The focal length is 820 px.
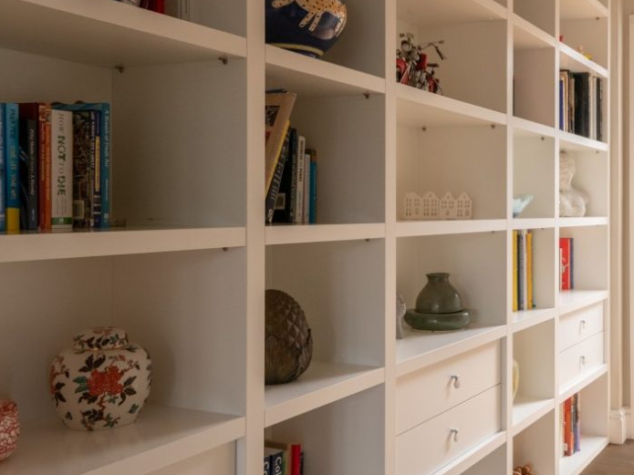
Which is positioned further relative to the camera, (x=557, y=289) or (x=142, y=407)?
(x=557, y=289)

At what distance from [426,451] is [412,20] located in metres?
1.37

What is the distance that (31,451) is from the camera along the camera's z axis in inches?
55.6

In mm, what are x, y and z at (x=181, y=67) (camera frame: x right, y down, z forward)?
(-250, -324, 1639)

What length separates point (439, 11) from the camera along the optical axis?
8.28 feet

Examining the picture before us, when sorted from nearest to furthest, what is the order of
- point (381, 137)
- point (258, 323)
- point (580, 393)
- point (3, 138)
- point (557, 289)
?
point (3, 138) < point (258, 323) < point (381, 137) < point (557, 289) < point (580, 393)

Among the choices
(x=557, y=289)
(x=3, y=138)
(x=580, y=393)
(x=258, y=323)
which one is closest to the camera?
(x=3, y=138)

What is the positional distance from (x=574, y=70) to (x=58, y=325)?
251 centimetres

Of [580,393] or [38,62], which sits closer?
[38,62]

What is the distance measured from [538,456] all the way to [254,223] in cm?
201

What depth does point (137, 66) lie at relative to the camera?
170cm

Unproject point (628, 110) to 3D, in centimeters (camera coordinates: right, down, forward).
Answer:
(149, -61, 377)

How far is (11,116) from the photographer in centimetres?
134

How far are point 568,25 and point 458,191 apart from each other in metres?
1.49

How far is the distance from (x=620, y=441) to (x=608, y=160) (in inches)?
52.4

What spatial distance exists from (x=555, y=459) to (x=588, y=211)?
1147 mm

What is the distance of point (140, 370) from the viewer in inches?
60.3

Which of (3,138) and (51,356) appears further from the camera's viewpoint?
(51,356)

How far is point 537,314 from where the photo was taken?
2.88 metres

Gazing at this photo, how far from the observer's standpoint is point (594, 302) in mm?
3403

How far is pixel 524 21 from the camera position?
2717mm

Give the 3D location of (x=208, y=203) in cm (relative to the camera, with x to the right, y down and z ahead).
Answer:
(-19, -6, 160)

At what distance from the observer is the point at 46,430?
1.53m
